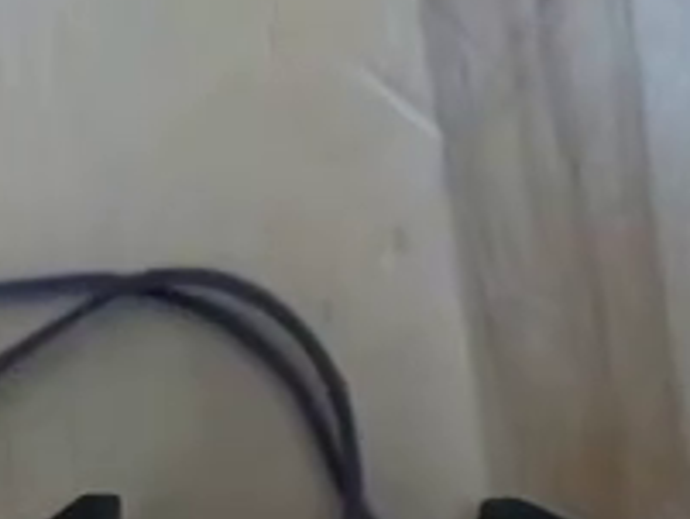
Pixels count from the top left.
Query: What distance is the point at (564, 345) from the camera at?
Result: 10.8 centimetres
Query: Depth to the point at (97, 170), please.
Result: 10.7 centimetres
Query: What depth does the camera see the point at (461, 15) at?
Result: 10.9 centimetres
Query: i need the depth for the point at (42, 67)
Result: 10.7 centimetres
Query: the depth at the point at (513, 53)?
Result: 10.9 centimetres
Query: distance camera the point at (478, 149)
Result: 10.9 centimetres
